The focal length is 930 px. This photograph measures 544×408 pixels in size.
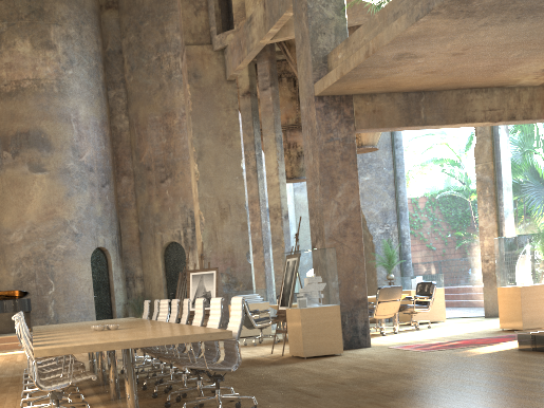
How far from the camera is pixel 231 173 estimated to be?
21.2 m

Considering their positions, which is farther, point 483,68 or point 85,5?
point 85,5

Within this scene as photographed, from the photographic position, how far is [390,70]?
13185mm

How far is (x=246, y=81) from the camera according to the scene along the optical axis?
22.5m

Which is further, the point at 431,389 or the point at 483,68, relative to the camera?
the point at 483,68

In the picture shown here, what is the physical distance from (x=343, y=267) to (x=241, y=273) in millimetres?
6960

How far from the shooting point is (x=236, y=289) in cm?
2098

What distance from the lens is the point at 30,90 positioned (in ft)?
87.4

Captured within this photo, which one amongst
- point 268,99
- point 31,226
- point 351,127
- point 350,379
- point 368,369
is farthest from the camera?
point 31,226

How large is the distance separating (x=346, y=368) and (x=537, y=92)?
6.42 m

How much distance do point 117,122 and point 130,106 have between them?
624 mm

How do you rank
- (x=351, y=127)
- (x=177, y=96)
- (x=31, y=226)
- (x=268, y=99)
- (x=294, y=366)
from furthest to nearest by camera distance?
1. (x=177, y=96)
2. (x=31, y=226)
3. (x=268, y=99)
4. (x=351, y=127)
5. (x=294, y=366)

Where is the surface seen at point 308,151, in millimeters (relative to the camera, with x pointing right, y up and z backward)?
(566, 787, -14827)

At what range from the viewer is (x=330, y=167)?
47.3 feet

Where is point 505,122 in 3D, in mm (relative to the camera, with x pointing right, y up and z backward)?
(3657, 1241, -15245)

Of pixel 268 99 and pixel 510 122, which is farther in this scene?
pixel 268 99

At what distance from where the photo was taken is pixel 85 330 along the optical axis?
10.6m

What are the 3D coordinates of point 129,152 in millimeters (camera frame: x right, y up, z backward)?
(-4417, 1557, -29126)

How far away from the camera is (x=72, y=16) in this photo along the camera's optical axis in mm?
27672

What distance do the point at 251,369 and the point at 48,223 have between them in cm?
1554

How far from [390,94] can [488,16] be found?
12.8ft

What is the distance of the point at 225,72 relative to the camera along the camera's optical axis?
2139cm

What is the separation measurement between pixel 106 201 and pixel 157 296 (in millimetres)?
3243
